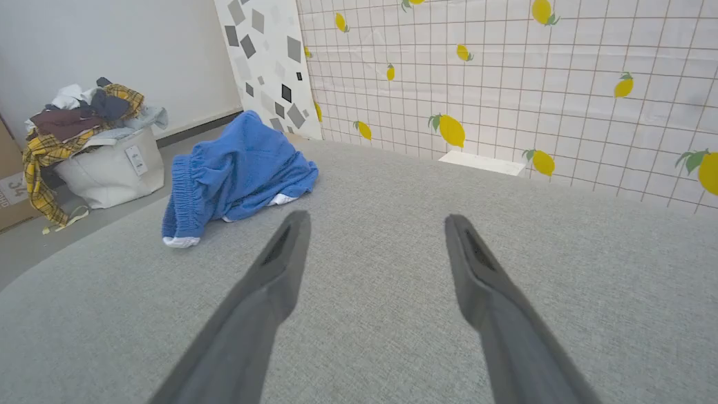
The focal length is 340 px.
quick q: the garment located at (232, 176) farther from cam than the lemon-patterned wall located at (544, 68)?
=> No.
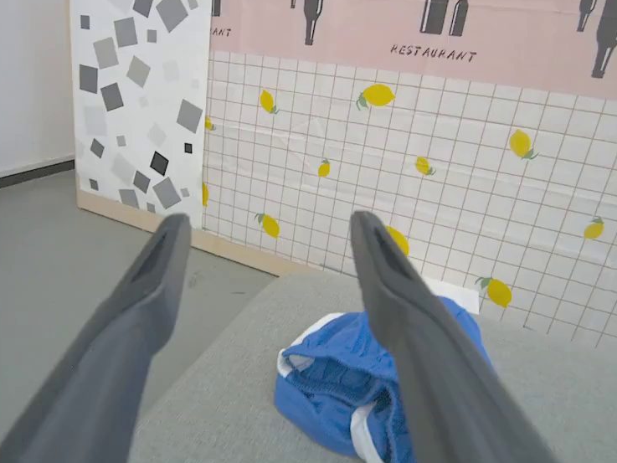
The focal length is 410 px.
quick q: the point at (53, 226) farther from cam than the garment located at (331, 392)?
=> Yes.
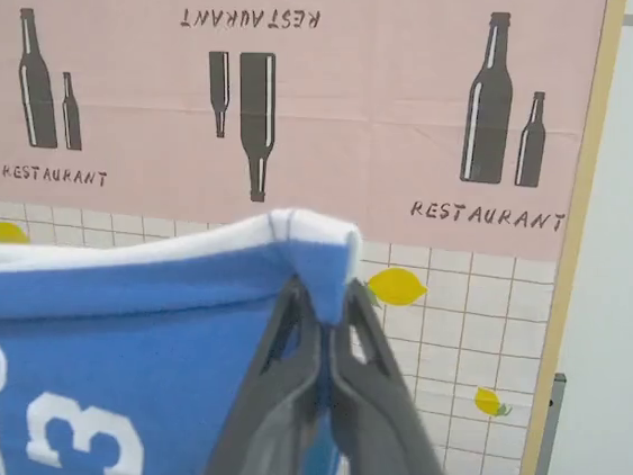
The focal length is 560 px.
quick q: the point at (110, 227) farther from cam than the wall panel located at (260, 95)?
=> Yes.
